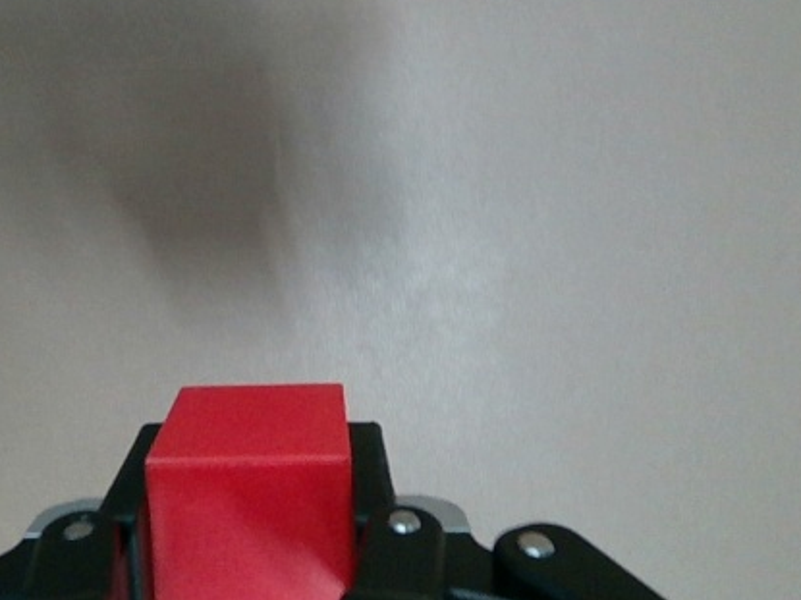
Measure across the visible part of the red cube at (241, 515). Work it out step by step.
Physical span: about 3.3 cm
Edge pixels: (152, 518), (352, 512)
Apparent span = sqrt((352 - 152)^2 + (518 - 512)^2) = 200 px
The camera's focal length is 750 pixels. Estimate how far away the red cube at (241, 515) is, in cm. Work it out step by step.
Depth = focal length * physical span / apparent span = 750 * 3.3 / 200 = 12.4 cm
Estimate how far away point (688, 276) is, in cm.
24.2
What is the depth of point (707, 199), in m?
0.238
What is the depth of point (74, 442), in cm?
24.6
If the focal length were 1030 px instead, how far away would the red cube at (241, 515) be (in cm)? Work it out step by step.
Depth = focal length * physical span / apparent span = 1030 * 3.3 / 200 = 17.0 cm
